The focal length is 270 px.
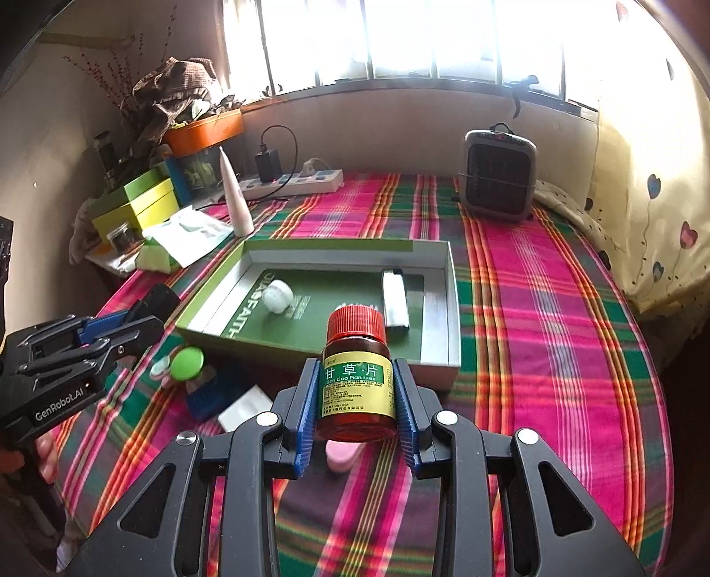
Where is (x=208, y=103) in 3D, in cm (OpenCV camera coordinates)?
(-37.8, -51.0, 50.7)

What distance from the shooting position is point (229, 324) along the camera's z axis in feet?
0.841

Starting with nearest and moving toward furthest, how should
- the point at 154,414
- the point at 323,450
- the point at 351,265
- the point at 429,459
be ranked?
1. the point at 429,459
2. the point at 323,450
3. the point at 154,414
4. the point at 351,265

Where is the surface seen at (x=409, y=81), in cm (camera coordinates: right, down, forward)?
(11.9, -45.3, 43.1)

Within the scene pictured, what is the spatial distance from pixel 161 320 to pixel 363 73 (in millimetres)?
625

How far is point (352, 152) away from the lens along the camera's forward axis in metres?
0.584

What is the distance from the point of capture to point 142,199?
1.551 feet

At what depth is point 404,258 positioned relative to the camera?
0.285 metres

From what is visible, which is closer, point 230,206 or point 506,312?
point 506,312

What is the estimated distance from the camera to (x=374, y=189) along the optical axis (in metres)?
0.485

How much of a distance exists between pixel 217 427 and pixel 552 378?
271 mm

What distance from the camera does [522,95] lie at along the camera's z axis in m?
0.348

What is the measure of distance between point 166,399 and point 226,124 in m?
0.678

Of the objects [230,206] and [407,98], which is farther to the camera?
[407,98]

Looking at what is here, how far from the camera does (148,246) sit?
0.323 metres

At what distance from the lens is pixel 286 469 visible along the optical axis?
0.215 feet

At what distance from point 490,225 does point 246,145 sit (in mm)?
690
